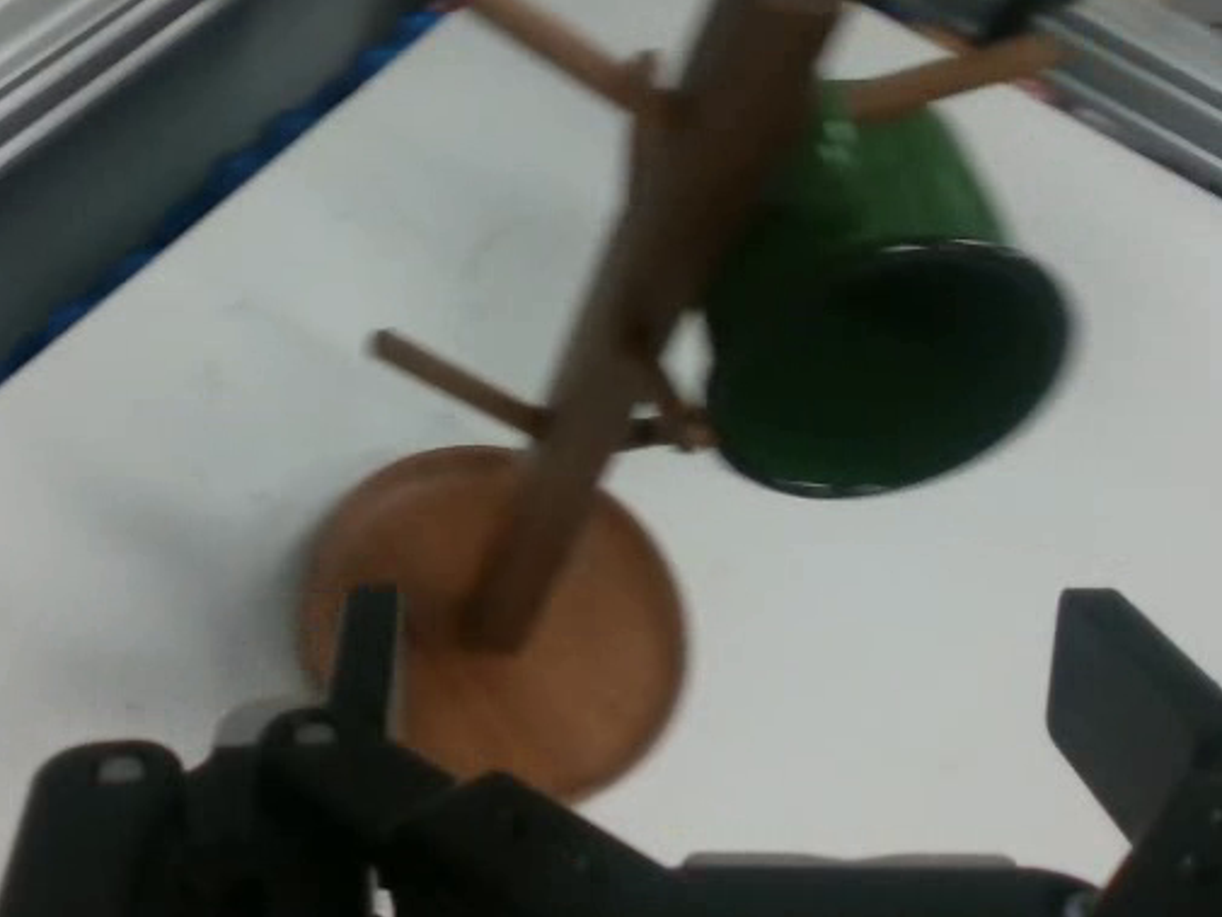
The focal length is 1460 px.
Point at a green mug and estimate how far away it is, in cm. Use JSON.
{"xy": [886, 337], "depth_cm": 40.9}
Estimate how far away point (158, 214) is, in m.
1.030
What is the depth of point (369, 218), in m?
0.673
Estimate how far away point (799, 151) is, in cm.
35.0
